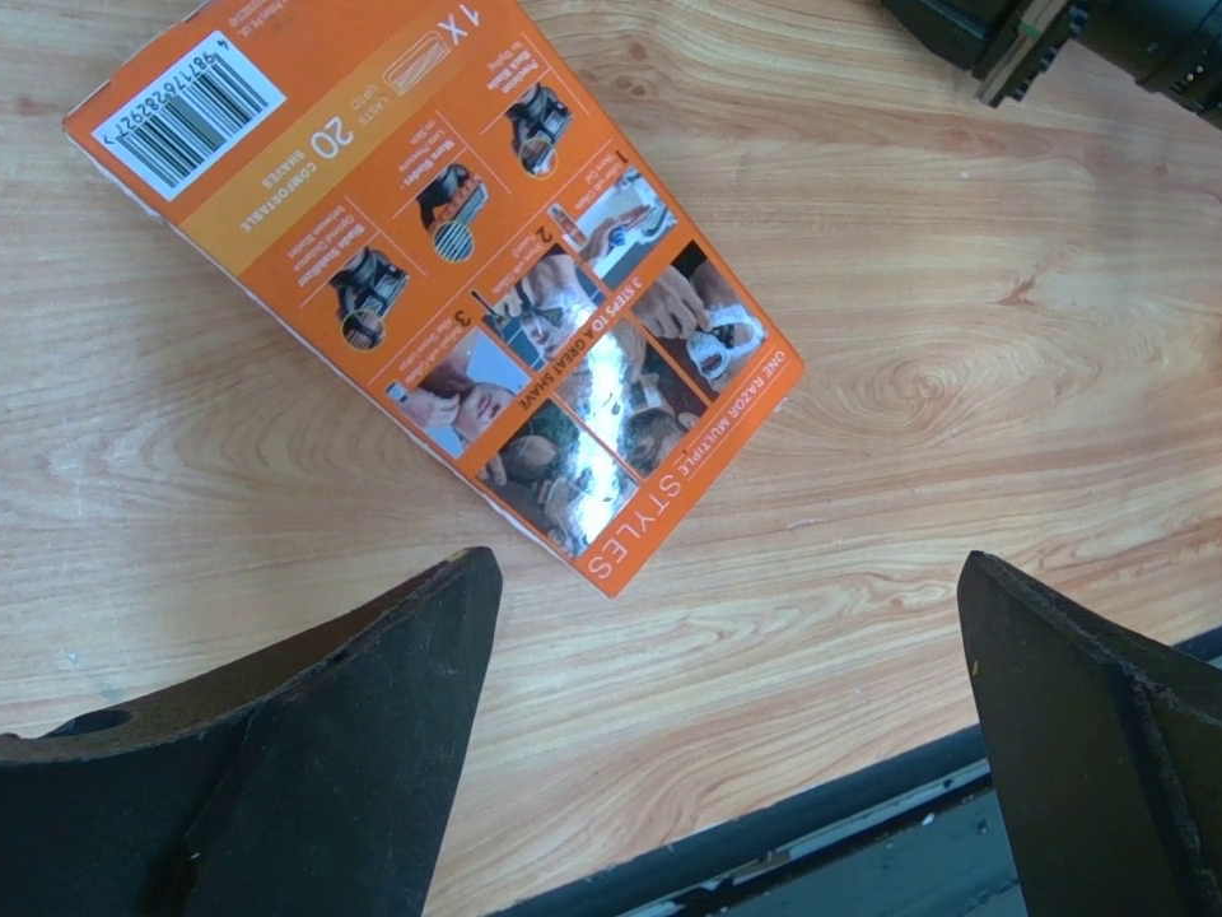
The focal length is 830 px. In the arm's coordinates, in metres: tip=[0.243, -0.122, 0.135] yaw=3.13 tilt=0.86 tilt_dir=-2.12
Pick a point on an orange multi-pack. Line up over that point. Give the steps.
Orange multi-pack: at (372, 144)
Going straight down, the gripper lands at: (547, 482)
Offset right in the image ≈ -0.042 m
Offset up in the image ≈ 0.087 m
Image right, in the arm's axes = (cos(yaw), sin(yaw)) = (cos(3.13), sin(3.13)) = (-1.000, 0.012)
Image up, in the arm's axes = (-sin(yaw), cos(yaw)) = (-0.012, -1.000)
Move = offset right × image right + offset up × image up = -0.042 × (-1.000, 0.012) + 0.087 × (-0.012, -1.000) = (0.041, -0.088) m
New position = tip + move = (0.243, -0.122) + (0.041, -0.088) = (0.284, -0.210) m
Distance to move = √(0.041² + (-0.088)²) = 0.097 m
Lined up to begin with (within 0.02 m)? 0.097 ≥ 0.02, so no
